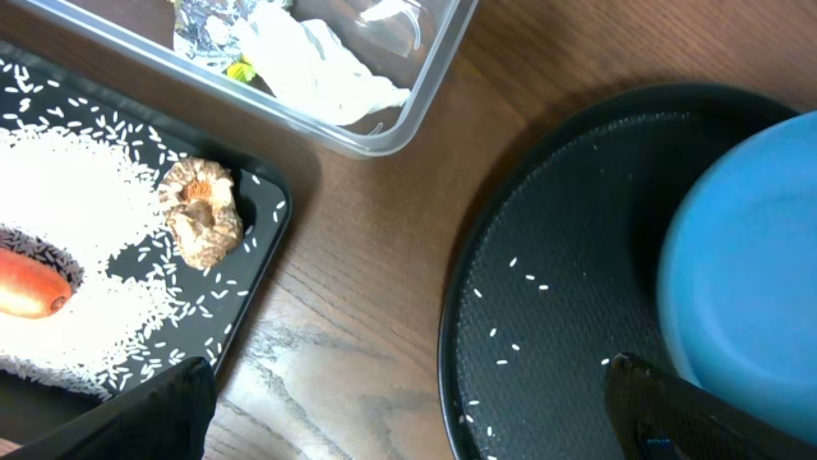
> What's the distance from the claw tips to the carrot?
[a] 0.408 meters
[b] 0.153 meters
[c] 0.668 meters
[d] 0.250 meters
[d] 0.250 meters
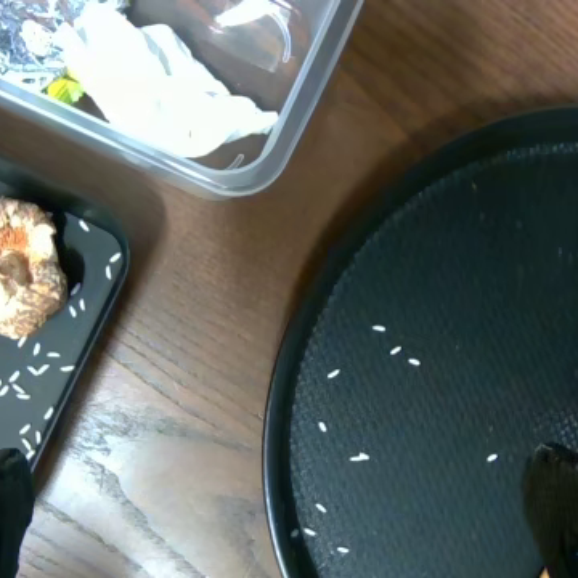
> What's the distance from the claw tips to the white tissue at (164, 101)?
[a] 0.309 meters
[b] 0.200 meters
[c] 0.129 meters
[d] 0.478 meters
[b] 0.200 meters
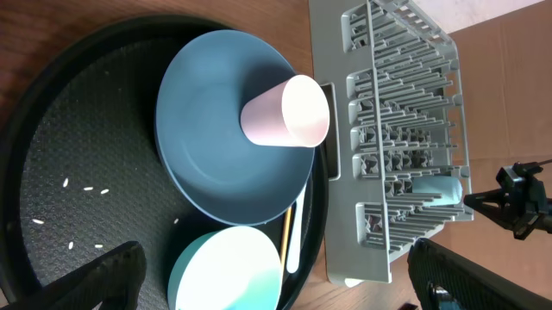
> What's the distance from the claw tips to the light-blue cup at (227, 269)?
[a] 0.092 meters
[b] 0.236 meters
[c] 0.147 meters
[b] 0.236 meters
